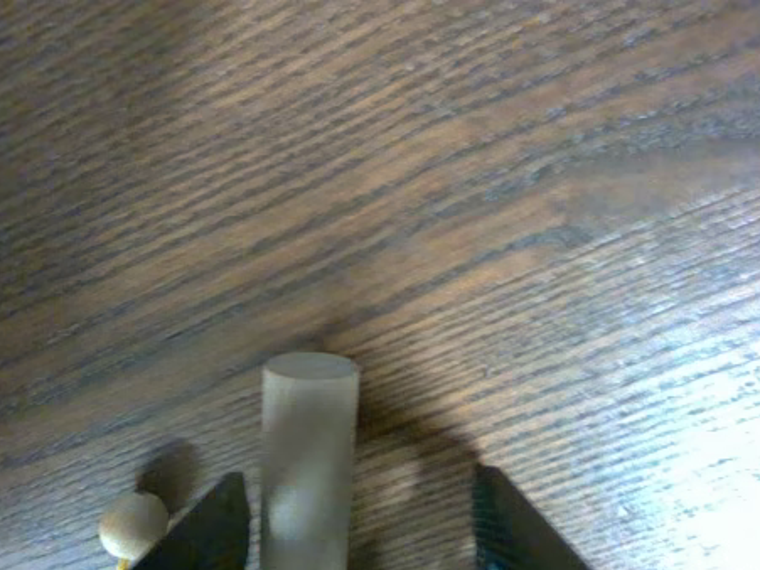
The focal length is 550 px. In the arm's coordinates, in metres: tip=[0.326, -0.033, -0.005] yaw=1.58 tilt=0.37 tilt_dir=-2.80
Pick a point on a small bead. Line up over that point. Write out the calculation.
Small bead: pixel (132, 523)
Going straight down, the gripper lands at: (344, 502)
Error right in the picture ≈ -0.039 m
Error up in the picture ≈ -0.006 m
Picture right, in the arm's axes = (cos(yaw), sin(yaw)) = (cos(1.58), sin(1.58)) = (-0.009, 1.000)
Picture up, in the arm's axes = (-sin(yaw), cos(yaw)) = (-1.000, -0.009)
Move = error right × picture right + error up × picture up = -0.039 × (-0.009, 1.000) + (-0.006) × (-1.000, -0.009) = (0.006, -0.039) m
Goal = tip + move = (0.326, -0.033) + (0.006, -0.039) = (0.332, -0.072) m
Distance to move = √(0.006² + (-0.039)²) = 0.039 m
Lined up before moving (within 0.02 m)? 0.039 ≥ 0.02, so no
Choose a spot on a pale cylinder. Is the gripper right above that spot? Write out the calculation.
Pale cylinder: pixel (309, 473)
Going straight down, the gripper lands at: (344, 502)
Error right in the picture ≈ -0.005 m
Error up in the picture ≈ 0.008 m
Picture right, in the arm's axes = (cos(yaw), sin(yaw)) = (cos(1.58), sin(1.58)) = (-0.009, 1.000)
Picture up, in the arm's axes = (-sin(yaw), cos(yaw)) = (-1.000, -0.009)
Move = error right × picture right + error up × picture up = -0.005 × (-0.009, 1.000) + 0.008 × (-1.000, -0.009) = (-0.008, -0.005) m
Goal = tip + move = (0.326, -0.033) + (-0.008, -0.005) = (0.318, -0.038) m
Distance to move = √((-0.008)² + (-0.005)²) = 0.009 m
Lined up (within 0.02 m)? 0.009 < 0.02, so yes
